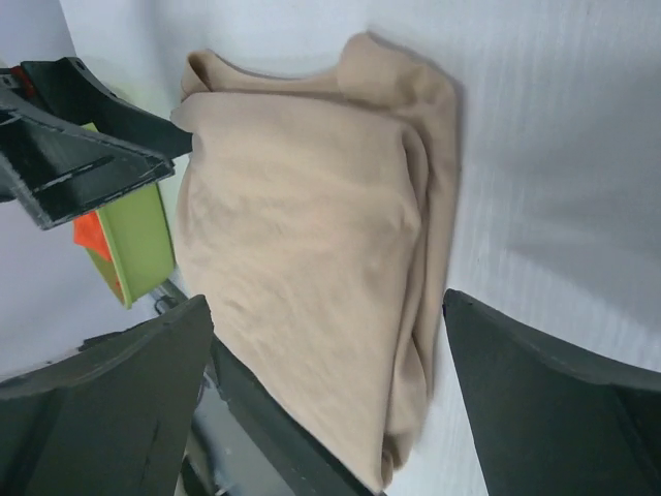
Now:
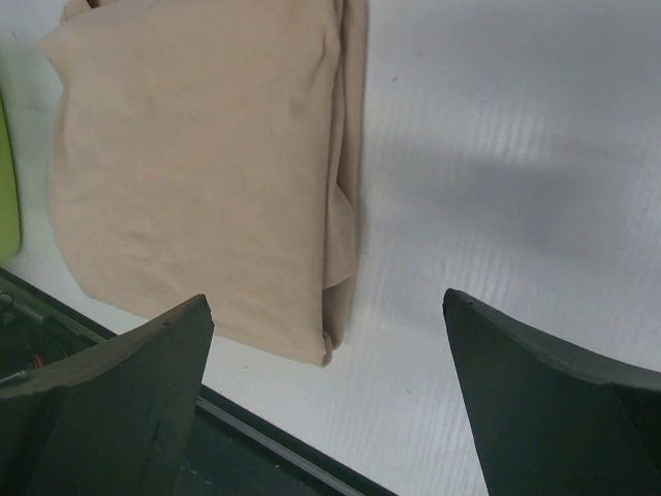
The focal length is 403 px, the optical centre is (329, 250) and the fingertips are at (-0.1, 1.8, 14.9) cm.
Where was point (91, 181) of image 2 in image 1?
[203, 247]
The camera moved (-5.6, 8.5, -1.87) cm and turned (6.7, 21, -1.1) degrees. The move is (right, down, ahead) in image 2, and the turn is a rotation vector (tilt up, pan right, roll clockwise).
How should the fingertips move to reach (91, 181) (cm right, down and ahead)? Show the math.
In image 1: (203, 247)
Lens distortion: small
Corrected for the turn = (203, 247) rotated by (-6.7, -21, 1.1) degrees = (8, 295)
Disparity in y = 295 − 181 = 114 px
Pixels from centre = 295 − 250 = 45 px
Depth = (focal length × move down − pixels from centre × move ahead) / disparity = (403 × 8.5 − 45 × (-1.87)) / 114 = (3425.5 − (-84.15)) / 114 = 3509.65 / 114 = 30.8 cm
Right of the camera = (x − centre x) × depth / focal length = (91 − 329) × 30.8 / 403 = -18.2 cm
Down from the camera = (y − centre y) × depth / focal length = (181 − 250) × 30.8 / 403 = -5.3 cm
From the fingertips = (right, down, depth) − fingertips = (-18.2, -5.3, 30.8) − (-0.1, 1.8, 14.9) = (-18.1, -7.1, 15.9) cm
Between the fingers? no
